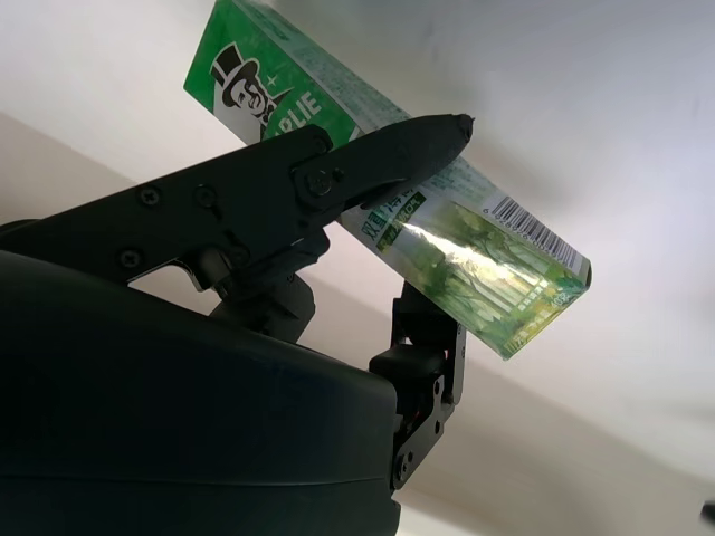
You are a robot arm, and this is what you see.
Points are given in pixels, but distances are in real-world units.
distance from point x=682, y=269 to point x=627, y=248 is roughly 30 mm
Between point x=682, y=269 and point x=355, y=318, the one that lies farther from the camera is point x=355, y=318.
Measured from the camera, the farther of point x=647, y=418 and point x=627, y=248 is point x=647, y=418.
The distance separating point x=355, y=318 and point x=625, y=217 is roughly 444 mm.
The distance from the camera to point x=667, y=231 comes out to 205 mm.
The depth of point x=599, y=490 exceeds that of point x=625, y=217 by 554 mm.
